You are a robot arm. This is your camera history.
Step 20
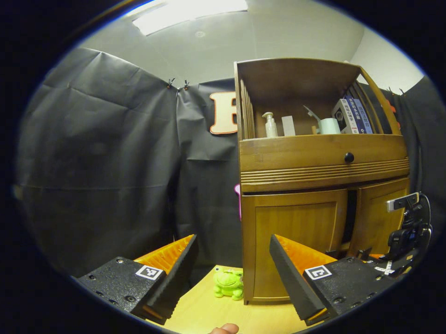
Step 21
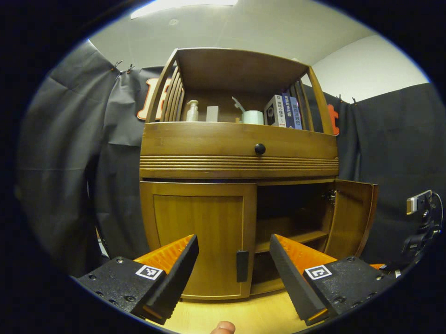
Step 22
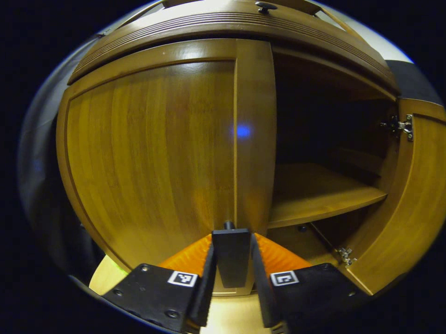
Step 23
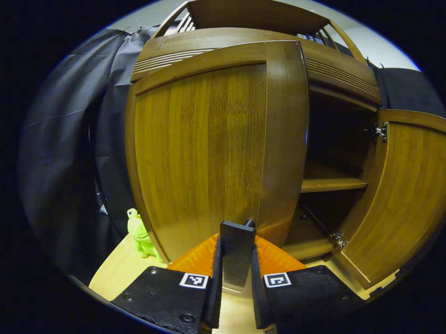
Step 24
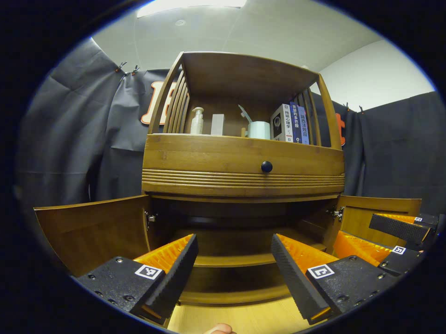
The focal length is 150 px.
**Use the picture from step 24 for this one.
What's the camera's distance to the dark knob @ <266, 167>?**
I'd estimate 299 mm.

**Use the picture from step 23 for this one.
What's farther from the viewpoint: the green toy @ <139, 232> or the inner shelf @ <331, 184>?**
The green toy sits farther back.

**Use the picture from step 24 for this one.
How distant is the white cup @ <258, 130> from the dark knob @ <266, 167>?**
The distance is about 240 mm.

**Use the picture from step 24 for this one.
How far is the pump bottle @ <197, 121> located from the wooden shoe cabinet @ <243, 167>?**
The distance is about 362 mm.

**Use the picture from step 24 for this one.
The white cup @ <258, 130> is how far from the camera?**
Approximately 489 mm.

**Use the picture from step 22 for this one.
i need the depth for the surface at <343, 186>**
Close to 199 mm.

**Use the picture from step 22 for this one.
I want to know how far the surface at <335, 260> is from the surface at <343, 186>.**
Close to 281 mm.

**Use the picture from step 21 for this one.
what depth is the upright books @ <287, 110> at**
555 mm.

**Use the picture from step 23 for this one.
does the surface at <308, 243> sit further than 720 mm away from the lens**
no

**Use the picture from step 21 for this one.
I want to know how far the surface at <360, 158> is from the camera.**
Around 740 mm.

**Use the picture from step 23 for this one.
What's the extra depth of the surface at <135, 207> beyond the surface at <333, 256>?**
Looks like 303 mm.

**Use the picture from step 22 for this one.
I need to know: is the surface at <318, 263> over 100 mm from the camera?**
yes

